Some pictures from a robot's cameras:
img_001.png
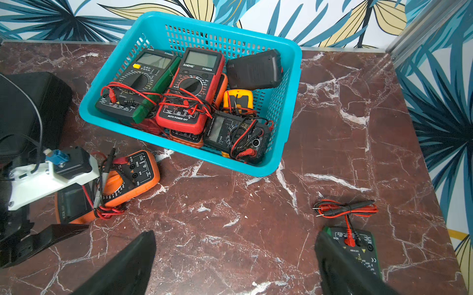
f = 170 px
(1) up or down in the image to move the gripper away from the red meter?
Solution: Down
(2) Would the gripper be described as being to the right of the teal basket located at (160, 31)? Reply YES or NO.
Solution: YES
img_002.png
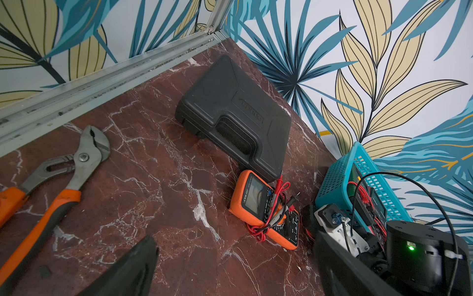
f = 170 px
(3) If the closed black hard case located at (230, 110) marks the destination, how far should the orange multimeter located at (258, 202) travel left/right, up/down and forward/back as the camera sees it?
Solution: 5.0 cm to the left, then 16.1 cm up, then 1.7 cm forward
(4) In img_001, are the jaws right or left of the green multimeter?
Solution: Right
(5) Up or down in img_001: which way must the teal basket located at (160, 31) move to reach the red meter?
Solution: Down
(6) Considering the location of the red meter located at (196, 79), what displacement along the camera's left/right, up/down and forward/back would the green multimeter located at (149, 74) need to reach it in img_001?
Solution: 8.9 cm to the right, then 0.4 cm down, then 1.3 cm forward
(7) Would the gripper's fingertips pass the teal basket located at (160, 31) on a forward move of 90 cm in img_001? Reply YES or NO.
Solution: YES
